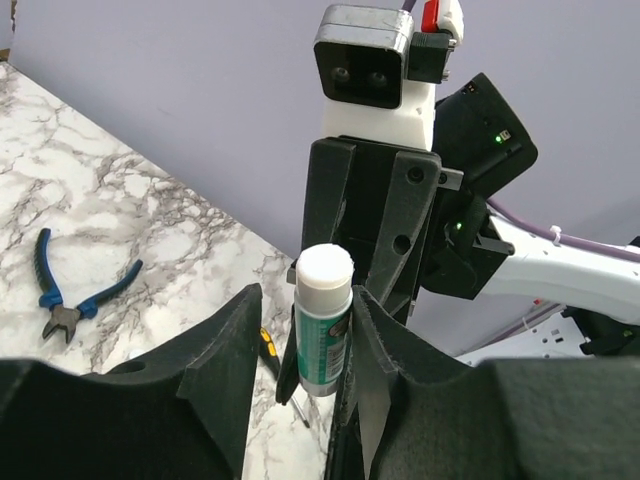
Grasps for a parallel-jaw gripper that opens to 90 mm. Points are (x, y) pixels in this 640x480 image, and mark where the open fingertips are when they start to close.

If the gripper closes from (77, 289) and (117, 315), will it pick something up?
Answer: Yes

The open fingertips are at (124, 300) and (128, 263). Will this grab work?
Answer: No

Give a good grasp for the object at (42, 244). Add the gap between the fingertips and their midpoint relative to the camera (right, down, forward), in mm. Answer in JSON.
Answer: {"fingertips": [[82, 293], [122, 305]], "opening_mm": 46, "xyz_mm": [-267, 67, 471]}

